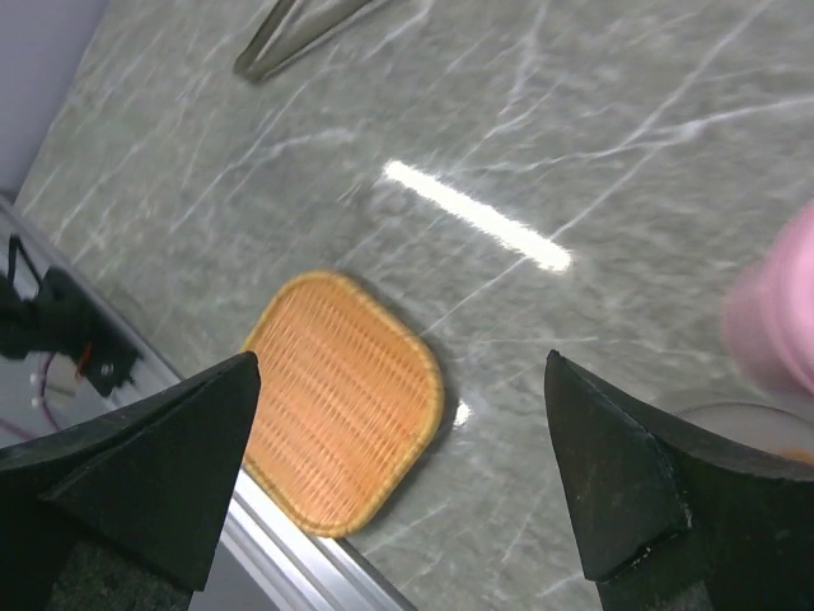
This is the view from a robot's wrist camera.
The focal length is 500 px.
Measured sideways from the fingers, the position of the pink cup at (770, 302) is 15.8 cm right.
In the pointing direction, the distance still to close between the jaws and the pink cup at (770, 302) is 5.7 cm.
